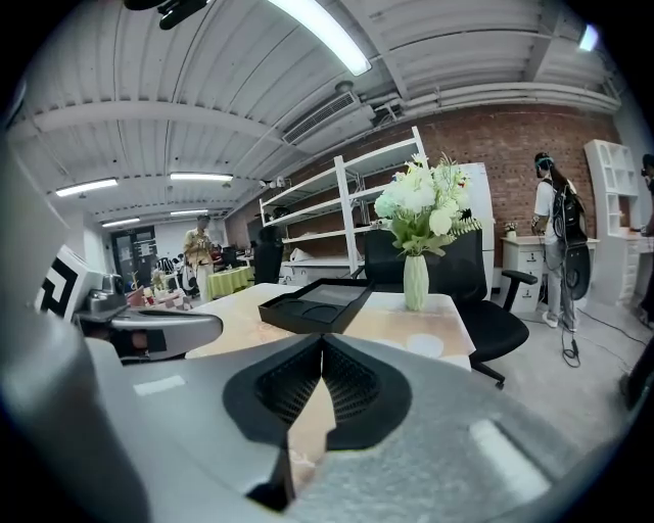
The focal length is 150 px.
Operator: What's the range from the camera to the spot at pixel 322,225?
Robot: ~288 centimetres
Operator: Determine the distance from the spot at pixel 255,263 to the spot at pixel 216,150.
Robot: ~265 centimetres
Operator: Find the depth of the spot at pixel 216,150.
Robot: ~210 centimetres
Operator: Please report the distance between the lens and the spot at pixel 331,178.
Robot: ~213 centimetres
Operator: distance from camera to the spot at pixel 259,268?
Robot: ~111 centimetres
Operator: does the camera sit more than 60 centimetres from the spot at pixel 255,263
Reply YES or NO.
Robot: YES
